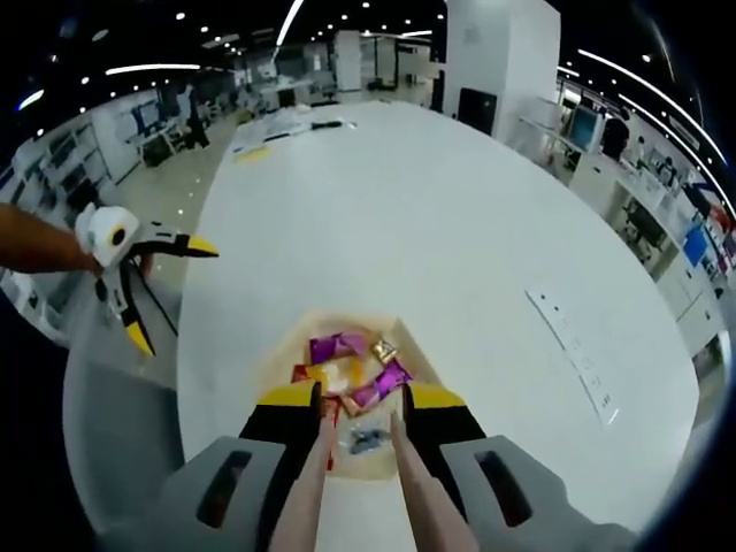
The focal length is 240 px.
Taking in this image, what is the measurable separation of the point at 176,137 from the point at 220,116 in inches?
56.66

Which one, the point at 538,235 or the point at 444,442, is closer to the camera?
the point at 444,442

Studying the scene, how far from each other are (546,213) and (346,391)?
2.146ft

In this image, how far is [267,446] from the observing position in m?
0.055

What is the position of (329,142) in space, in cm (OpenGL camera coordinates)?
(-12.9, 50.7, -80.2)

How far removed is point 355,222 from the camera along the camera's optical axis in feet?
1.549

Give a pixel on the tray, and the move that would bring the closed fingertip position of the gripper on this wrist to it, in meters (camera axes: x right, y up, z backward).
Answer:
[283, 351], offset (-0.111, -0.035, -0.153)

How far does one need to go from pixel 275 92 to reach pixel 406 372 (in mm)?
5688

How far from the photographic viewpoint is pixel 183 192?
2.630 metres

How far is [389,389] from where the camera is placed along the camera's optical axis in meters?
0.251

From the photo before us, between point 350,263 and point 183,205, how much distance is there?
315.3 centimetres

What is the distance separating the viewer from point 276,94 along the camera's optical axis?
3.842 m

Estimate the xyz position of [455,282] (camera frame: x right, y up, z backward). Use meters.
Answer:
(0.147, -0.006, -0.372)

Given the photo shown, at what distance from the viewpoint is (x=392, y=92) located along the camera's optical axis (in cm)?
473.8

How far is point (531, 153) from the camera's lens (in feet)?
6.570

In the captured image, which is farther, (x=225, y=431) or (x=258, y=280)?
(x=258, y=280)

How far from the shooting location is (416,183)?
57.6 centimetres
